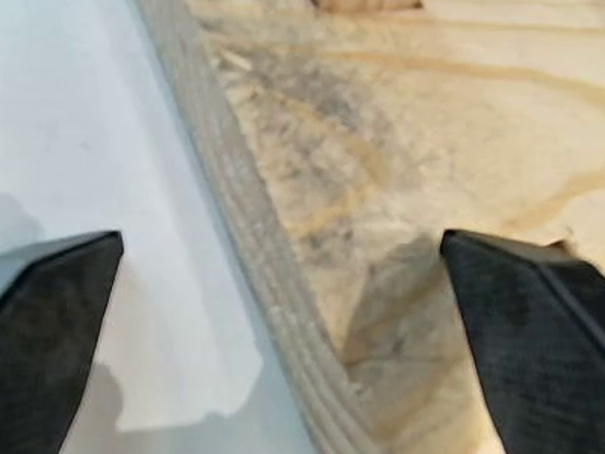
<question>Find the difference in distance from the camera, the spot at pixel (448, 430) versus the spot at pixel (584, 307). I need it in cm.</question>
<answer>2.8</answer>
<question>Estimate depth: the seat board seen at (489, 133). I need it in cm.</question>
<answer>13.1</answer>
<question>What distance is the spot at pixel (26, 180) from the camera at? I need it in cm.</question>
<answer>10.7</answer>
